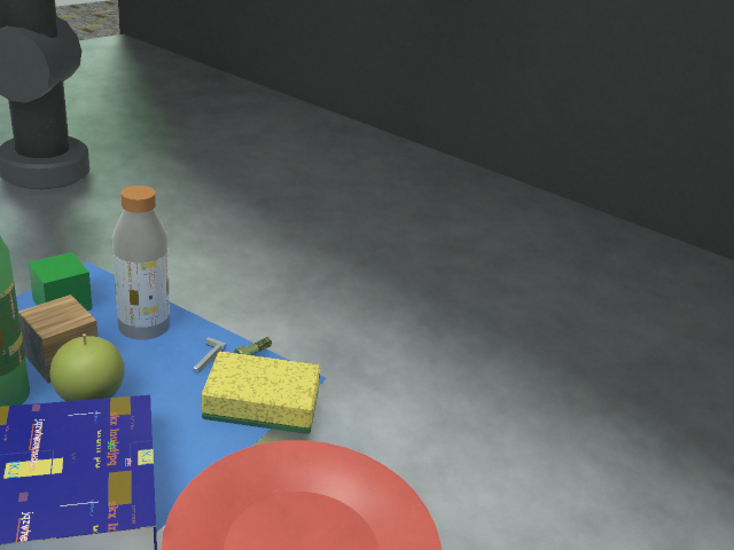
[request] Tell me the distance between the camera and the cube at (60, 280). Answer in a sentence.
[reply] Its depth is about 28.2 inches.
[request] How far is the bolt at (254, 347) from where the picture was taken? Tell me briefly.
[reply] Estimated at 28.1 inches.
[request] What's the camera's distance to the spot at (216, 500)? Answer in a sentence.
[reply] It's 21.8 inches away.
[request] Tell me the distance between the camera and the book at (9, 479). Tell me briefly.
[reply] Approximately 20.4 inches.
